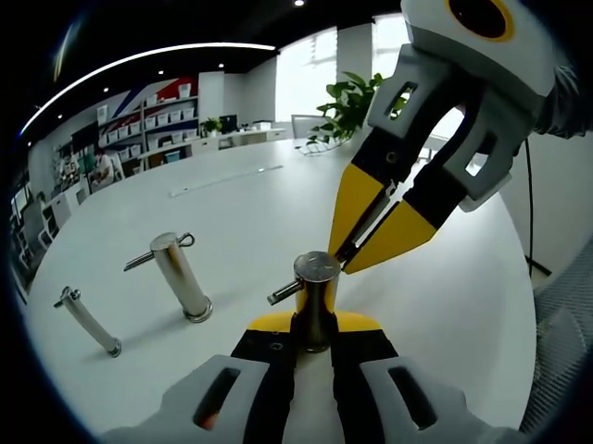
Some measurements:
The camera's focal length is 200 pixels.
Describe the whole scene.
Two grippers with yellow tips are working around a metal pin on a large white table, with more metal pins standing to the left. Behind the table is an office-like room with shelves, a leafy green plant and bright windows. The ceiling is dark, with a long strip light and small spotlights.

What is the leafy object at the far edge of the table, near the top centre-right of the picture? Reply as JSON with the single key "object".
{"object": "green plant"}

Say the depth of the cotter pin @ [282, 294]. Answer in mm. No need to be exact. Format: JSON
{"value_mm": 72}

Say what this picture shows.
It shows yellow-tipped robot grippers handling a metal pin on a white table in a bright office.

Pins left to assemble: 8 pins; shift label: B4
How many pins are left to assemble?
There are 8 pins left to assemble.

Give me the depth of the metal pin @ [315, 294]. Answer in mm. No need to be exact. Format: JSON
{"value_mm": 79}

What's the distance from my viewpoint to the spot at [477, 218]? Answer in mm. No need to be exact. Format: JSON
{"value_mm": 273}

